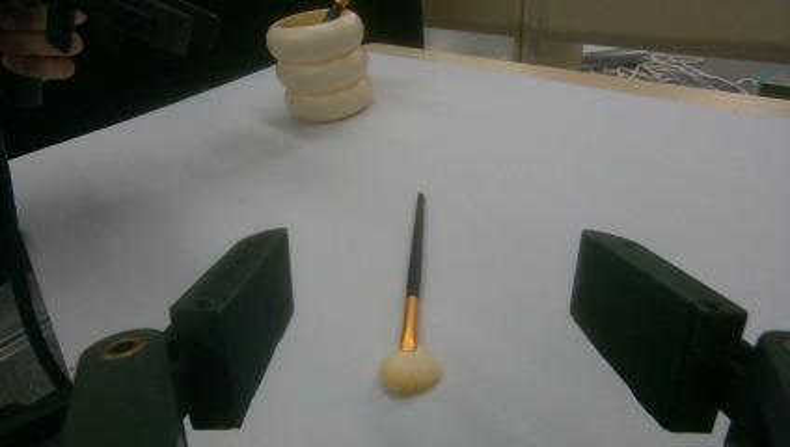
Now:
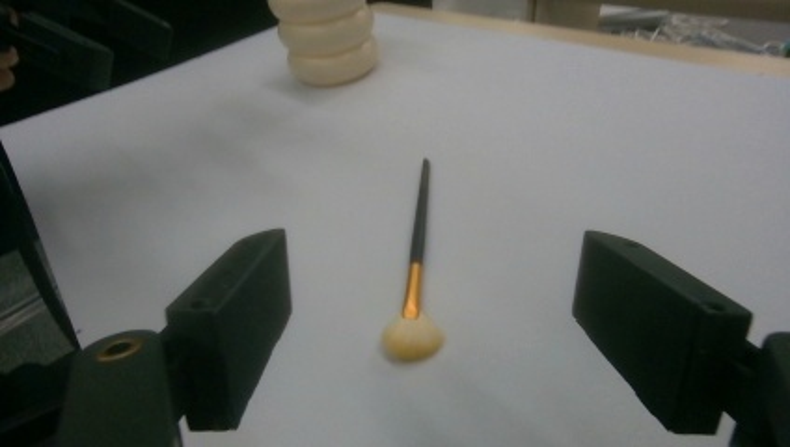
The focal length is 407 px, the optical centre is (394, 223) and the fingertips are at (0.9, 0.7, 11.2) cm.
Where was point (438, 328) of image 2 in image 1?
[436, 361]
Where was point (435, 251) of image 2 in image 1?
[431, 282]
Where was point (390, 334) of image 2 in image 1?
[388, 367]
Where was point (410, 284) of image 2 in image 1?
[407, 316]
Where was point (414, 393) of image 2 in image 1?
[413, 428]
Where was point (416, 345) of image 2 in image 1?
[414, 379]
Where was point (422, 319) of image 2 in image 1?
[419, 352]
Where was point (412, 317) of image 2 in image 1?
[410, 350]
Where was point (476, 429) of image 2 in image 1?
out of view
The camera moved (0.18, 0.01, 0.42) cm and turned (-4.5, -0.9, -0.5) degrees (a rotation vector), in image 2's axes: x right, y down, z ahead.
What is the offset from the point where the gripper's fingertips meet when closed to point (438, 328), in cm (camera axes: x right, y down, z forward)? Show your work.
In image 1: (436, 361)
Lens distortion: small
Without the rotation = (436, 361) rotated by (4.5, 0.9, 0.5) degrees = (440, 327)
Parallax in x = 440 - 438 = 2 px, too small to triangulate
Estimated depth: about 20.5 cm
Right of the camera = (x - centre x) * depth / focal length = (438 - 394) * 20.5 / 407 = 2.2 cm
Down from the camera = (y - centre y) * depth / focal length = (328 - 223) * 20.5 / 407 = 5.3 cm
Offset = (right, down, depth) - fingertips = (2.2, 5.3, 20.5) - (0.9, 0.7, 11.2) = (1.3, 4.6, 9.3) cm
Between the fingers? no
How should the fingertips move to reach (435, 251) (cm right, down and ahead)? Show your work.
In image 1: (431, 282)
Lens distortion: small
Without the rotation = (431, 282) rotated by (4.5, 0.9, 0.5) degrees = (437, 250)
Parallax in x = 437 - 435 = 2 px, too small to triangulate
Estimated depth: about 24.3 cm
Right of the camera = (x - centre x) * depth / focal length = (435 - 394) * 24.3 / 407 = 2.4 cm
Down from the camera = (y - centre y) * depth / focal length = (251 - 223) * 24.3 / 407 = 1.7 cm
Offset = (right, down, depth) - fingertips = (2.4, 1.7, 24.3) - (0.9, 0.7, 11.2) = (1.5, 1.0, 13.1) cm
Between the fingers? no
